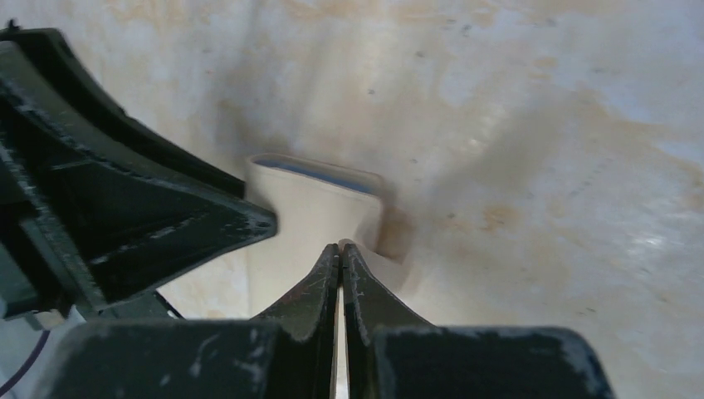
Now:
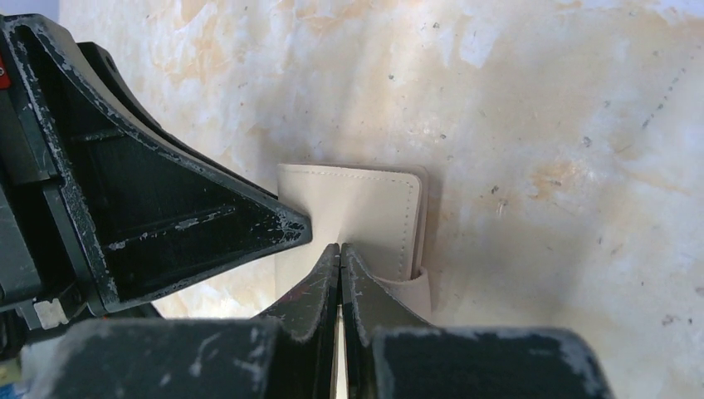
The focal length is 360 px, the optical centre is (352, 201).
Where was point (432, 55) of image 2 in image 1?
[413, 82]
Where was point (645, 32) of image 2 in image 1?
[591, 120]
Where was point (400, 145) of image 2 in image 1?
[374, 159]
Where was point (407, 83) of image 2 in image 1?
[386, 103]
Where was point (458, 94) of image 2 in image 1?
[432, 127]
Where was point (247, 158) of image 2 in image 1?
[217, 132]
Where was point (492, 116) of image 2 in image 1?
[459, 155]
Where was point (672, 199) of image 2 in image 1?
[578, 251]
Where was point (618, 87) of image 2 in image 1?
[562, 159]
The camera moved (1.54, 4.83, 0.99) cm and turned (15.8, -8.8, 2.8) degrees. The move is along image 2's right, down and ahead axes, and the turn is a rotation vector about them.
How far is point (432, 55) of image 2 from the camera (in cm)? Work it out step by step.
In image 1: (413, 82)
Lens distortion: small
Corrected for the turn = (413, 82) rotated by (-15.8, 8.8, -2.8) degrees = (464, 179)
Disparity in y = 179 − 55 = 124 px
Pixels from centre = 179 − 201 = -22 px
Depth = (focal length × move down − pixels from centre × move ahead) / disparity = (360 × 4.83 − (-22) × 0.99) / 124 = (1738.8 − (-21.78)) / 124 = 1760.58 / 124 = 14.2 cm
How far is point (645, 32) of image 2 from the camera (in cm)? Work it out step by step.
In image 1: (591, 120)
Lens distortion: small
Corrected for the turn = (591, 120) rotated by (-15.8, 8.8, -2.8) degrees = (669, 203)
Disparity in y = 203 − 32 = 171 px
Pixels from centre = 203 − 201 = 2 px
Depth = (focal length × move down − pixels from centre × move ahead) / disparity = (360 × 4.83 − 2 × 0.99) / 171 = (1738.8 − 1.98) / 171 = 1736.82 / 171 = 10.2 cm
